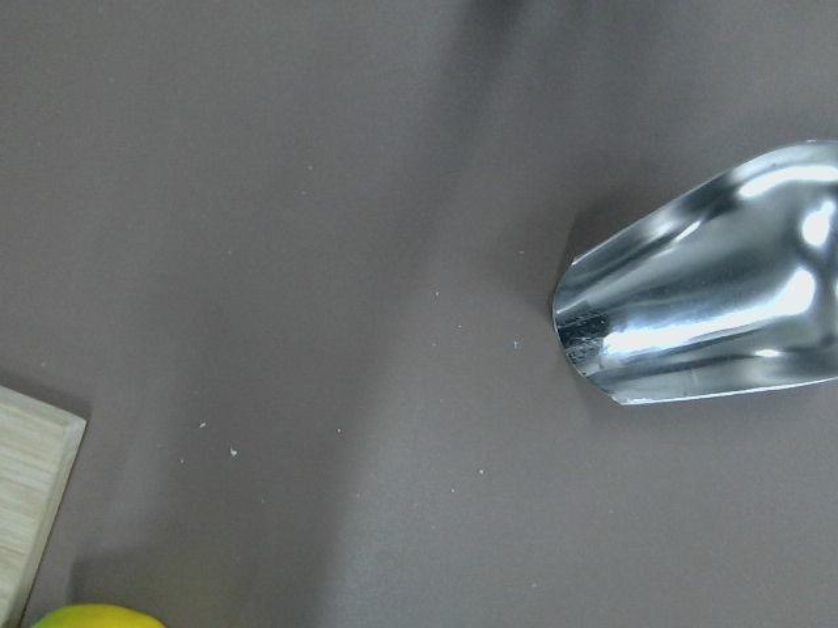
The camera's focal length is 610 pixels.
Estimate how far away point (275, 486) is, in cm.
29.0
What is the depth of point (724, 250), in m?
0.263
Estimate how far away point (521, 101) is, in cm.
27.8
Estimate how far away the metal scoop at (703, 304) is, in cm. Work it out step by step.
Actual size ~ 9.2 cm
Endpoints: (690, 191), (714, 395)
Size in the image = sqrt((714 - 690)**2 + (395 - 191)**2) = 205 px
Depth = focal length * actual size / size in the image = 610 * 9.2 / 205 = 27.4 cm
